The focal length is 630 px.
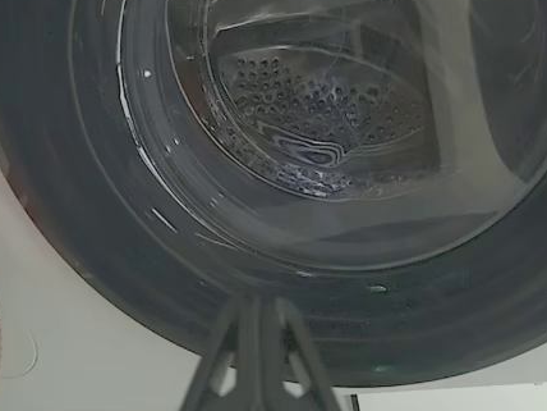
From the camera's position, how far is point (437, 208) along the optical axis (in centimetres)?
45.1

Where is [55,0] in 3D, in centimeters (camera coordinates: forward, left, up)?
(35.4, 12.5, 11.7)

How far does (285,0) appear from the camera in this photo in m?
0.412

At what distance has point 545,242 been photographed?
0.402 metres

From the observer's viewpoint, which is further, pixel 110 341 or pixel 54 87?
pixel 110 341

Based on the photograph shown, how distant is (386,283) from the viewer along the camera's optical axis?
441 millimetres

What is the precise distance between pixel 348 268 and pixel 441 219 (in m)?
0.074

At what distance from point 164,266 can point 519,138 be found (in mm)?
250

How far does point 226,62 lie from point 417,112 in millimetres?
135

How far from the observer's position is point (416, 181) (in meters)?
0.451

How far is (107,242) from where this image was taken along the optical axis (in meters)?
0.418

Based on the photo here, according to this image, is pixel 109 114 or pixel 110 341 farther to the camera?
pixel 110 341

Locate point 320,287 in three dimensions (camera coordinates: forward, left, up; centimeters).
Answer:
(44.4, -3.3, -5.9)

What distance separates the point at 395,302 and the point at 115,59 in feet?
0.805

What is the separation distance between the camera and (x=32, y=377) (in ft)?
1.876

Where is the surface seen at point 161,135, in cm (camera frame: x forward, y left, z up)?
(43.8, 7.8, 4.8)

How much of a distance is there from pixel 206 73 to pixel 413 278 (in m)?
0.201

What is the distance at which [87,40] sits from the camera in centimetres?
37.5

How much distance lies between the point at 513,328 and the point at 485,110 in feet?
0.461

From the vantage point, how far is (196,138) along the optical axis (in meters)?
0.450
